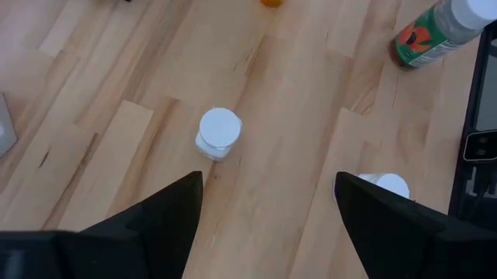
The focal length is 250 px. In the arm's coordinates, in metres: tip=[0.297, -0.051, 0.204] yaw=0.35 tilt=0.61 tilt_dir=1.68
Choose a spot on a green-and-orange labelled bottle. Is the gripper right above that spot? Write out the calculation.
Green-and-orange labelled bottle: pixel (423, 39)
Spot straight below the gripper: (231, 197)
Error right in the image ≈ 0.242 m
Error up in the image ≈ 0.202 m
Image right, in the arm's axes = (cos(yaw), sin(yaw)) = (cos(0.35), sin(0.35)) = (0.939, 0.343)
Image up, in the arm's axes = (-sin(yaw), cos(yaw)) = (-0.343, 0.939)
Move = error right × image right + error up × image up = 0.242 × (0.939, 0.343) + 0.202 × (-0.343, 0.939) = (0.158, 0.273) m
Goal = tip + move = (0.297, -0.051) + (0.158, 0.273) = (0.455, 0.222) m
Distance to move = √(0.158² + 0.273²) = 0.315 m
Lined up (within 0.02 m)? 0.315 ≥ 0.02, so no
